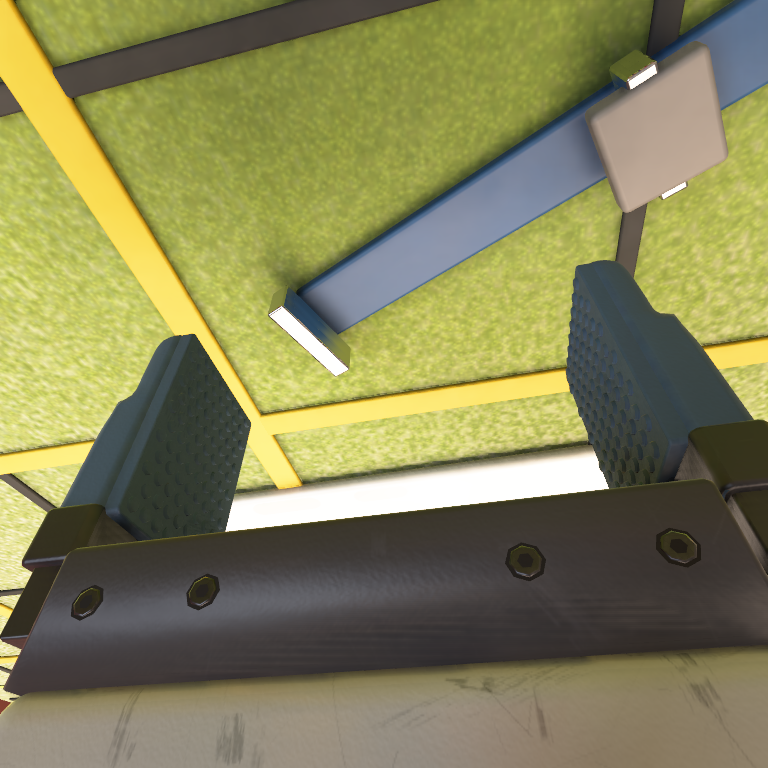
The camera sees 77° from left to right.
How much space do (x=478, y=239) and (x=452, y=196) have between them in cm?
1.9

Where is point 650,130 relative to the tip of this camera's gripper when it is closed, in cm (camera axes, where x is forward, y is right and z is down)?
(0.0, 7.2, -6.2)

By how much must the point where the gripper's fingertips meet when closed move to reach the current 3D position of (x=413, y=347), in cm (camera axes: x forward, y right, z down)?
(8.7, 1.2, -0.9)

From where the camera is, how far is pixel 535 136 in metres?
0.151

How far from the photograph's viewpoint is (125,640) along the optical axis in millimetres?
63

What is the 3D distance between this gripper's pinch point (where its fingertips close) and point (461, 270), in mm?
75

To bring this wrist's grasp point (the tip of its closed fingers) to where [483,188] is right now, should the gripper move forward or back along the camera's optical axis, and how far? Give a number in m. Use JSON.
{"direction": "forward", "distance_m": 0.029}

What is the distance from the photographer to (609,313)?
9.7 cm

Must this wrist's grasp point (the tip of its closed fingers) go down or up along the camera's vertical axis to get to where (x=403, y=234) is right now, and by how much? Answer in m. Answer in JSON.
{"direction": "up", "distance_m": 0.046}

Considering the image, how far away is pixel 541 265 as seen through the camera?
0.189 m

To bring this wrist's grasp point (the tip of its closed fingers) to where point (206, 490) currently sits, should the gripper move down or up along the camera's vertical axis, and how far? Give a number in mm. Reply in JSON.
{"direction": "down", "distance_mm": 34}

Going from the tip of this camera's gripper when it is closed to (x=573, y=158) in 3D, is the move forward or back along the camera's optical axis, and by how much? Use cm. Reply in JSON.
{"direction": "forward", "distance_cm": 2.3}

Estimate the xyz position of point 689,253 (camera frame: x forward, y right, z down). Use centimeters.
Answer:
(18.6, 11.8, -5.0)

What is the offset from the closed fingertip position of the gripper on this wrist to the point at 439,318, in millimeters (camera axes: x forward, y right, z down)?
(75, 22, -20)

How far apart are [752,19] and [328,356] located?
0.531 feet

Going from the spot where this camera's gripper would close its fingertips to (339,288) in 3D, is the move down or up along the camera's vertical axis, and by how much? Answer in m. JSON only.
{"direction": "up", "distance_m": 0.030}

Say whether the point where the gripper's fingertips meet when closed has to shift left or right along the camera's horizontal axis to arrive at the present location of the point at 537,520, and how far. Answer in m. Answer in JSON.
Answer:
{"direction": "right", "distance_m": 0.019}

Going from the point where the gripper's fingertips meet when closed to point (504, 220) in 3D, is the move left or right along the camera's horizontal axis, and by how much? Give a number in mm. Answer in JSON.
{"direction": "right", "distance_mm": 41}

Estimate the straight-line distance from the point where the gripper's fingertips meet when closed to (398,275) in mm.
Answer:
63
